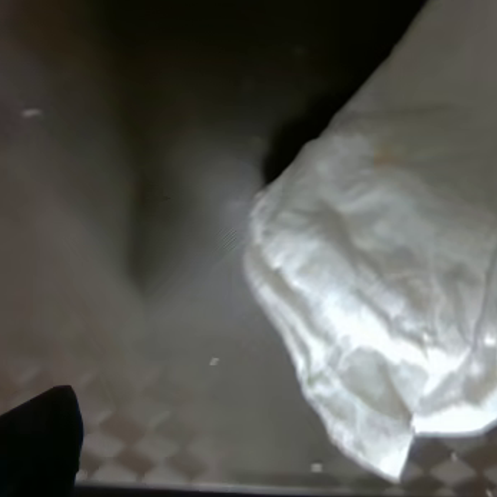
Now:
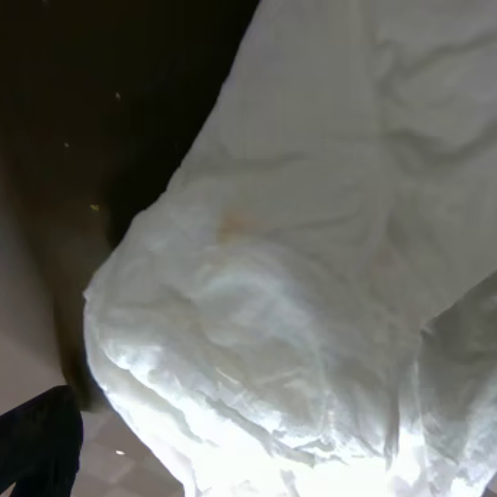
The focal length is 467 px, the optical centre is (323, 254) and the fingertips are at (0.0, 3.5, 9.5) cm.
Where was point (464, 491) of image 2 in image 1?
out of view
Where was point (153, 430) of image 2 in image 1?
[287, 323]
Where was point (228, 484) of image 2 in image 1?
[338, 369]
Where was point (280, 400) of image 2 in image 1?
[404, 292]
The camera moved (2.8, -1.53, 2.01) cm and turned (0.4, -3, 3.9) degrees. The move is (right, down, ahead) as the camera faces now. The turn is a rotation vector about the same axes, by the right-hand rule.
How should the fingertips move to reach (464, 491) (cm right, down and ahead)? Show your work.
Same point in image 1: out of view, so can't triangulate
Depth ≈ 7.5 cm
Right of the camera = (x - centre x) * depth / focal length = (464 - 323) * 7.5 / 467 = 2.3 cm
Down from the camera = (y - centre y) * depth / focal length = (491 - 254) * 7.5 / 467 = 3.8 cm
Offset = (right, down, depth) - fingertips = (2.3, 3.8, 7.5) - (0.0, 3.5, 9.5) = (2.3, 0.3, -2.0) cm
Between the fingers? maybe
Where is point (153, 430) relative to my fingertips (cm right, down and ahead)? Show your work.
Same point in image 1: (287, 323)
Lens distortion: small
With the camera's turn undone = (287, 323) rotated by (-0.4, 3, -3.9) degrees = (316, 328)
Shift in x = 316 - 153 = 163 px
Pixels from centre = 316 - 323 = -7 px
Depth = (focal length * move right - pixels from centre * move ahead) / shift = (467 * 2.8 - (-7) * 2.01) / 163 = (1307.6 - (-14.07)) / 163 = 1321.67 / 163 = 8.1 cm
Right of the camera = (x - centre x) * depth / focal length = (153 - 323) * 8.1 / 467 = -2.9 cm
Down from the camera = (y - centre y) * depth / focal length = (430 - 254) * 8.1 / 467 = 3.1 cm
Offset = (right, down, depth) - fingertips = (-2.9, 3.1, 8.1) - (0.0, 3.5, 9.5) = (-2.9, -0.4, -1.4) cm
Between the fingers? maybe
